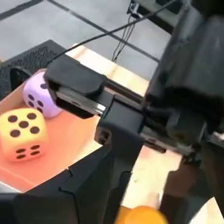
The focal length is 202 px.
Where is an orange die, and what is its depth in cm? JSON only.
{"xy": [22, 132], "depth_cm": 36.9}
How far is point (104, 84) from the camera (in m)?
0.129
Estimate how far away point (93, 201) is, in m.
0.074
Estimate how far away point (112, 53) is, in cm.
215.1
